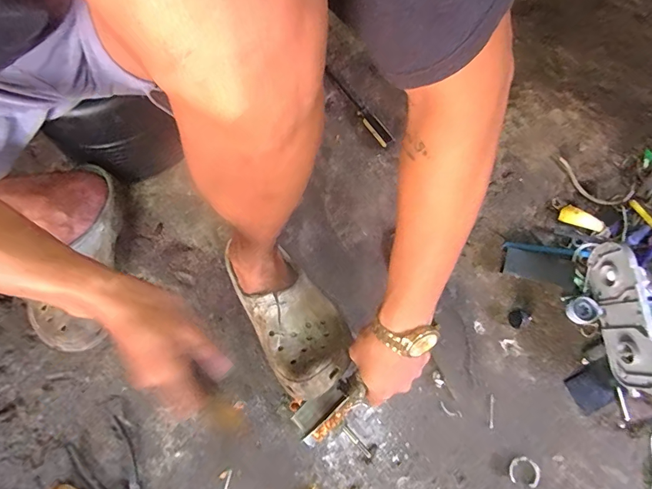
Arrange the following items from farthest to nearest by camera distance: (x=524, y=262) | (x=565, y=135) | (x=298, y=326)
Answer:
(x=565, y=135)
(x=524, y=262)
(x=298, y=326)

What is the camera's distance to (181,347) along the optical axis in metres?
0.35

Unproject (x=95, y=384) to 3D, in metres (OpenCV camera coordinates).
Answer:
(-0.323, 0.197, 0.588)

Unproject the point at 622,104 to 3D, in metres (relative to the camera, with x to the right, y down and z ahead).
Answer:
(0.496, -0.233, 0.646)

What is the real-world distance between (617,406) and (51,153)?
0.94 m

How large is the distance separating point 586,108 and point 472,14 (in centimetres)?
57.1

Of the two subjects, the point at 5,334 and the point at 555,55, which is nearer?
the point at 5,334

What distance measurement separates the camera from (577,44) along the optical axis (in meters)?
0.70

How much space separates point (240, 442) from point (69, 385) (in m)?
0.26

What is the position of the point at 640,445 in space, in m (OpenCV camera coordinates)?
(0.398, 0.254, 0.494)

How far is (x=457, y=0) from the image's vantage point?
0.21 meters

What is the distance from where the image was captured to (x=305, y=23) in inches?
6.63

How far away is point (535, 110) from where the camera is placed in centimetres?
66.6

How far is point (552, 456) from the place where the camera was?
510 millimetres

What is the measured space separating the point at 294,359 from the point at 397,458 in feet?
0.64

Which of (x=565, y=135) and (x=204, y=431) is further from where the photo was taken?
(x=565, y=135)

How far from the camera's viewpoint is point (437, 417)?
21.26 inches

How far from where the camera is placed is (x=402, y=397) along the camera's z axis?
1.815 ft

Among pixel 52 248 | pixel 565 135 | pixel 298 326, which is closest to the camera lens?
pixel 52 248

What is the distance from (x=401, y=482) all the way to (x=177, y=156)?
589 millimetres

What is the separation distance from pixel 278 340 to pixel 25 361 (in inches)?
15.11

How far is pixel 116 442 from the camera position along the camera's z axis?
56.3 cm

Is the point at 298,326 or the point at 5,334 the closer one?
the point at 298,326
